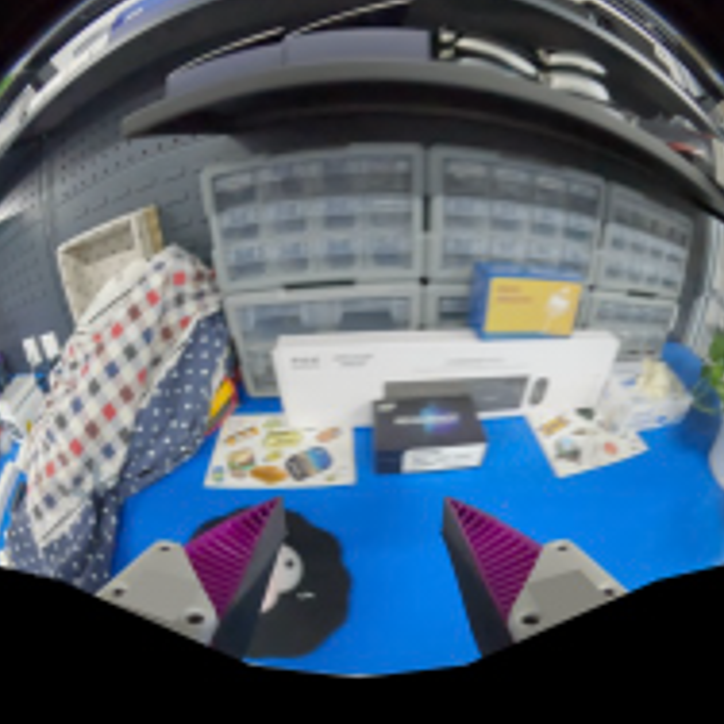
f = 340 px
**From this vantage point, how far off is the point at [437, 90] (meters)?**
0.241

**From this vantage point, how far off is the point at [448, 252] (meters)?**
0.428

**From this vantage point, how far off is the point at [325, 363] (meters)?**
0.448

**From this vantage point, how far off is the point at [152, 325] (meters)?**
0.413

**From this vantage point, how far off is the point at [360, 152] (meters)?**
0.353

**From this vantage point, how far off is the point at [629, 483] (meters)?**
0.357

